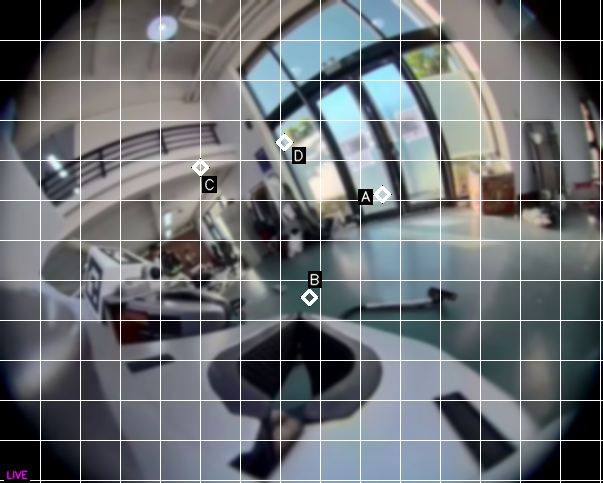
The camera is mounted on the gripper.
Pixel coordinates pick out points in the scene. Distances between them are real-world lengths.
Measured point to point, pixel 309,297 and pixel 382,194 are 1.99 m apart.
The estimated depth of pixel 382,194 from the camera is 2.13 m.
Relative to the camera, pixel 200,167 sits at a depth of 2.27 m.
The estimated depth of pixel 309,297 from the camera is 1.42 m.
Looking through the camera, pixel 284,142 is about 2.55 m away.
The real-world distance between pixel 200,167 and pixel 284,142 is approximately 1.74 m.
